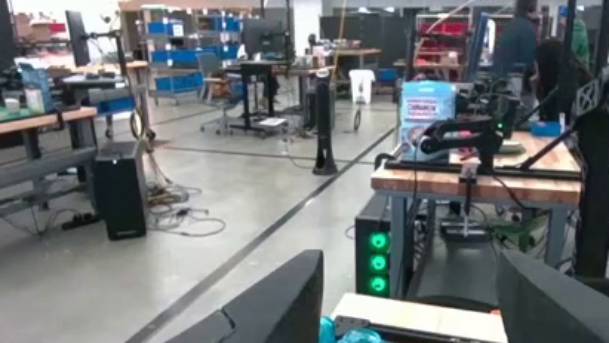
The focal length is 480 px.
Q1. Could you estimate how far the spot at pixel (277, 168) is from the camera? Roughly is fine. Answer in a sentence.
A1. The spot at pixel (277, 168) is at a depth of 5.0 meters.

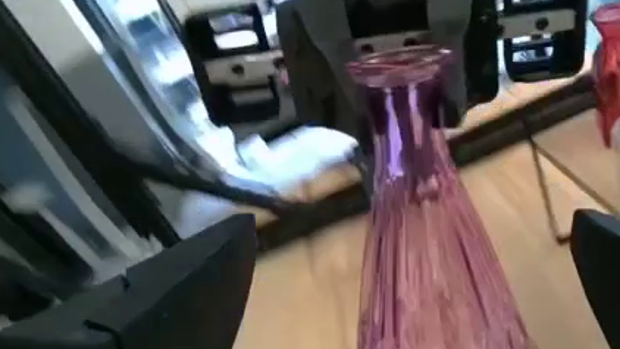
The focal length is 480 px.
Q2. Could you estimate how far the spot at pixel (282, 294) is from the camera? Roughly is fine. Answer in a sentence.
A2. The spot at pixel (282, 294) is at a depth of 0.7 meters.

